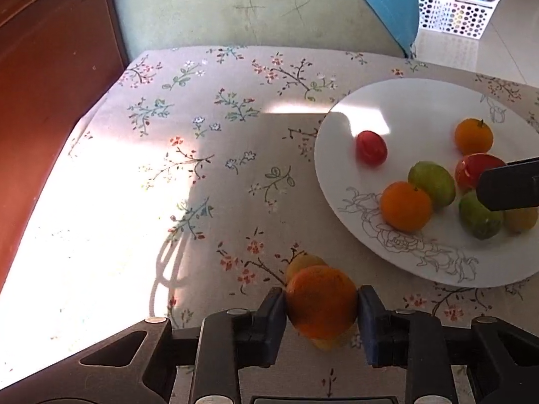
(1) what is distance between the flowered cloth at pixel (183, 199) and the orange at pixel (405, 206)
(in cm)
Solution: 14 cm.
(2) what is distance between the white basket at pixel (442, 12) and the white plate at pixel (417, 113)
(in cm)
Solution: 101 cm.
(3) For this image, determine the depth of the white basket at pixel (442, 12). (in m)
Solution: 1.08 m.
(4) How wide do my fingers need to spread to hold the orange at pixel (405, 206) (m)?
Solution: 0.03 m.
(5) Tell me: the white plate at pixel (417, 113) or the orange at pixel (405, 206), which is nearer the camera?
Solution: The orange.
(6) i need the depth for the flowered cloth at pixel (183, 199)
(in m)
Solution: 0.24 m.
